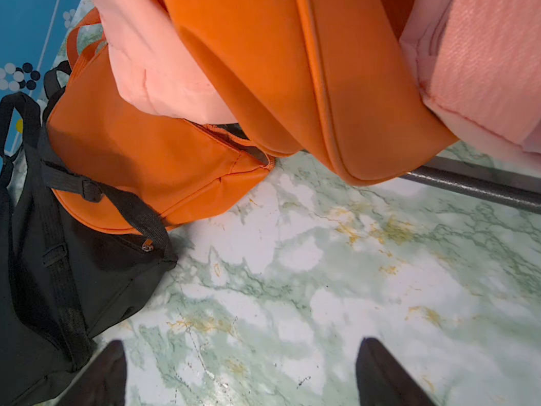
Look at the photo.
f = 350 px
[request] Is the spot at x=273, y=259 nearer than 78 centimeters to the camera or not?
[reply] Yes.
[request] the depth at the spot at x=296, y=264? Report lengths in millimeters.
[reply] 314 millimeters.
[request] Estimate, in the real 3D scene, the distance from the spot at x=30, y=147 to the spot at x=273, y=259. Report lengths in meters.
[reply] 0.371 meters.
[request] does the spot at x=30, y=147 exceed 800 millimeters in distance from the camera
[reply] No.
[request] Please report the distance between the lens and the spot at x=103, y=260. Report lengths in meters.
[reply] 0.357 meters.
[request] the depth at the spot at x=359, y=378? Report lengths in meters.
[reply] 0.101 meters.
